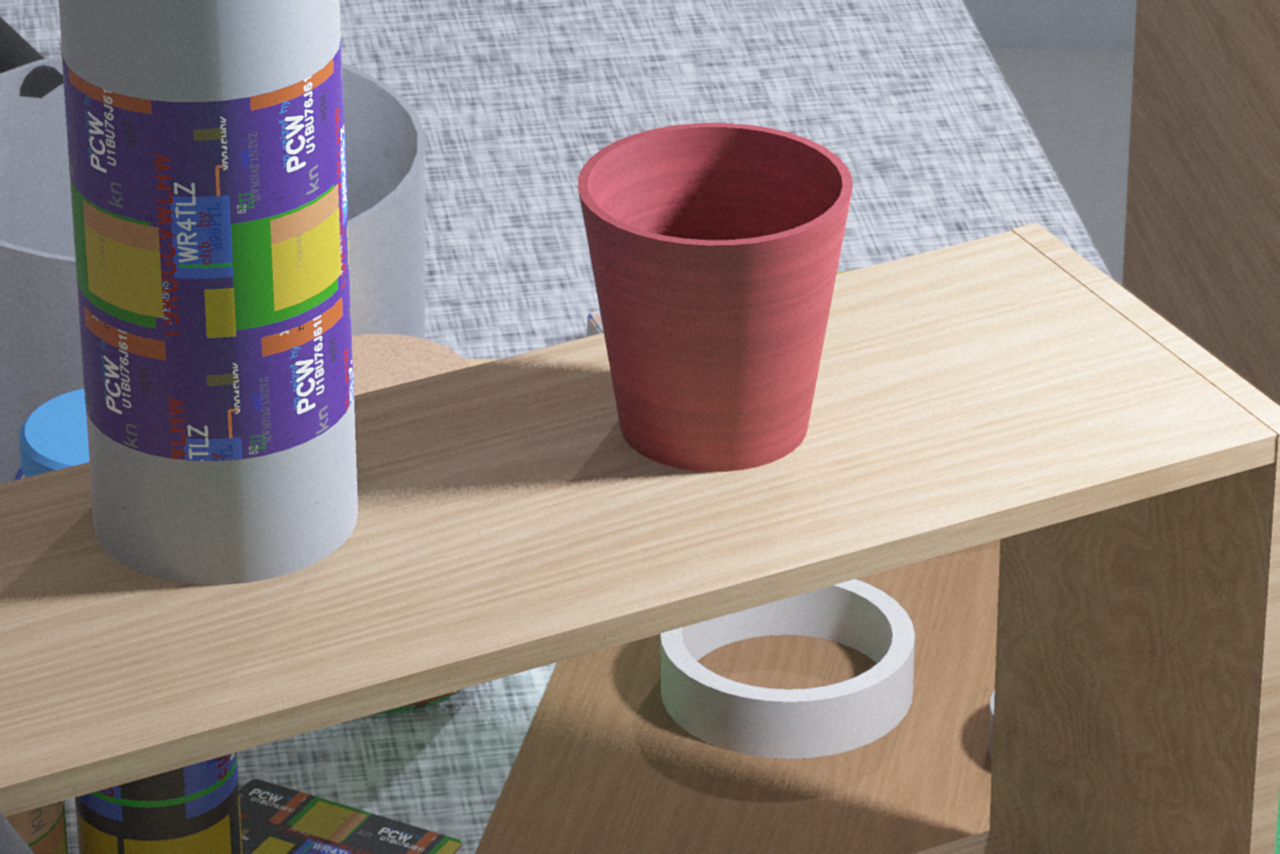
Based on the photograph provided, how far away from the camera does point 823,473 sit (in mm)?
1434

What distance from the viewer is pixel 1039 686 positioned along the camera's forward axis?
5.334 ft

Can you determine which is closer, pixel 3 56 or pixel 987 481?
pixel 987 481

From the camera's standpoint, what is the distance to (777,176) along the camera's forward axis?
4.763ft

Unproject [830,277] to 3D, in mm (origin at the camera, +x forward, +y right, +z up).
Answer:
(1418, 55, 43)

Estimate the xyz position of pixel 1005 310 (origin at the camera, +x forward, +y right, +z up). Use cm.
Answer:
(152.3, 11.3, 3.6)

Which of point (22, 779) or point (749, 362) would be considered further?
point (749, 362)

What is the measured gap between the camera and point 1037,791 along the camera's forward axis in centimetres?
164.4

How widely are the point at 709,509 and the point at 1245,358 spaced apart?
3.880 ft

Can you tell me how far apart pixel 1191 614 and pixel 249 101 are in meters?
0.378

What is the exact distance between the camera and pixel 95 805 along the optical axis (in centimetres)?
157.3

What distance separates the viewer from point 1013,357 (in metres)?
1.496

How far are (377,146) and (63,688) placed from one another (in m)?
0.667

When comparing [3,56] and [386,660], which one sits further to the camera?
[3,56]

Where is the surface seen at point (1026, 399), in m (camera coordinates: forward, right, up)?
(1.473, 0.116, 0.008)

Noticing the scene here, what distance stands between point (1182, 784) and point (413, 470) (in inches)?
11.18

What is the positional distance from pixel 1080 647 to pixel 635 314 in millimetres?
255

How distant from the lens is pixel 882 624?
1782mm

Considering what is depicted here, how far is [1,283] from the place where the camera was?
184.8 cm

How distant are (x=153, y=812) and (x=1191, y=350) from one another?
362 millimetres

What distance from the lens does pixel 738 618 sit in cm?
180.3

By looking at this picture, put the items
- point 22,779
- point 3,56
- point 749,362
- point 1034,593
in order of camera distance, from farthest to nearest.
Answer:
point 3,56, point 1034,593, point 749,362, point 22,779

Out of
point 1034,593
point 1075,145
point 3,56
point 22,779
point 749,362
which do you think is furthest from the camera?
point 1075,145
